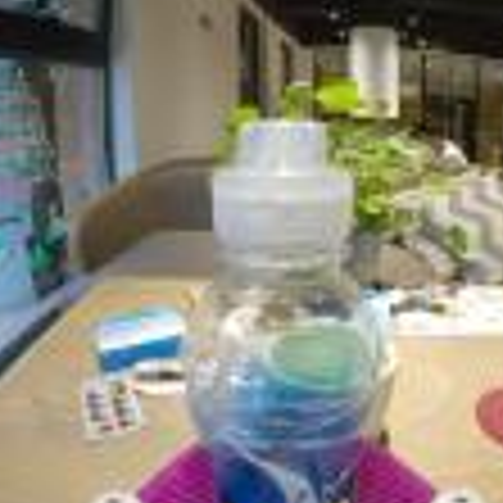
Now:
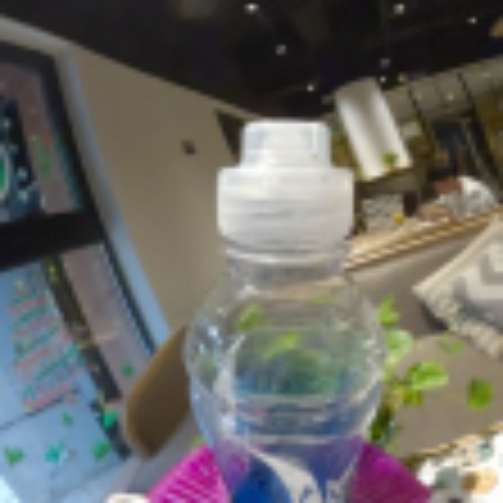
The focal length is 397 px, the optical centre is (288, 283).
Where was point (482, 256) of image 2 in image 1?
[455, 190]
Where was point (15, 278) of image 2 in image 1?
[19, 68]
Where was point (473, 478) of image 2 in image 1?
[442, 307]
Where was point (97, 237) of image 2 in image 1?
[100, 63]
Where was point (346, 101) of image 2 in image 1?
[361, 40]
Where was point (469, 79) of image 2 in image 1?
[483, 70]
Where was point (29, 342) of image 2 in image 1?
[9, 130]
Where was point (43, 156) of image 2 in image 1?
out of view
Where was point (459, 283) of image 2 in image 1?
[428, 204]
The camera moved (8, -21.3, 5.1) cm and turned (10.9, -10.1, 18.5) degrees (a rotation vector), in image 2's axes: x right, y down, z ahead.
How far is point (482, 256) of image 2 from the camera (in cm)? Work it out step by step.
In image 1: (455, 190)
Lens distortion: too large to triangulate
Depth ≈ 121.6 cm
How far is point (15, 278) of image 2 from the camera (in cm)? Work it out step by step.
In image 1: (19, 68)
Lens distortion: too large to triangulate
Depth ≈ 116.6 cm
